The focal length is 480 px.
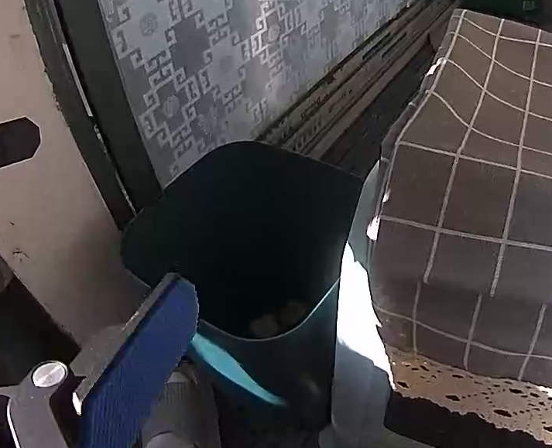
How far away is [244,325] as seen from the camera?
70.4cm

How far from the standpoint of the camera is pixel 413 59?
1.144 metres

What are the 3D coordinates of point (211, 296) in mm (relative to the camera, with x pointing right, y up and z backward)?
(-89, -99, -638)

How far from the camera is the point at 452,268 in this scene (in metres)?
0.213

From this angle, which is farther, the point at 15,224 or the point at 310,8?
the point at 310,8

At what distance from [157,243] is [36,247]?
0.138 meters

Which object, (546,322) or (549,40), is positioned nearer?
(546,322)

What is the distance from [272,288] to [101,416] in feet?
2.146

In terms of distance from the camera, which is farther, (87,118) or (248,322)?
(248,322)

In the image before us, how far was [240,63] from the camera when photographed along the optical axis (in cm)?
68.1

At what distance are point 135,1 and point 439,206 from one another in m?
0.435

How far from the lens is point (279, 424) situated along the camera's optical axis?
60.1 cm

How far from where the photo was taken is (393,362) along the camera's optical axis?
274 millimetres

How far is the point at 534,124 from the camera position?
0.259 m

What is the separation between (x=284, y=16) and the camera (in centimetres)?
71.7

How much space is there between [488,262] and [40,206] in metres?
0.421

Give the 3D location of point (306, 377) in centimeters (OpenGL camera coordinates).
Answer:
(2.4, -15.0, -44.5)

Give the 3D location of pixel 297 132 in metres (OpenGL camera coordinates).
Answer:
(0.039, 0.167, -0.860)

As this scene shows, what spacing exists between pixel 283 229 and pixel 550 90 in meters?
0.395

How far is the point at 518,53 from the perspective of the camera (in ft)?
0.993

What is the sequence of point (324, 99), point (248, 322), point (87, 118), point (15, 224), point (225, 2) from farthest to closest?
point (324, 99), point (248, 322), point (225, 2), point (87, 118), point (15, 224)

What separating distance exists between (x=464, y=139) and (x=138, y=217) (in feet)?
1.152

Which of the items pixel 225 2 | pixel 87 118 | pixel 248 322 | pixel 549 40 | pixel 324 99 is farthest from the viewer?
pixel 324 99
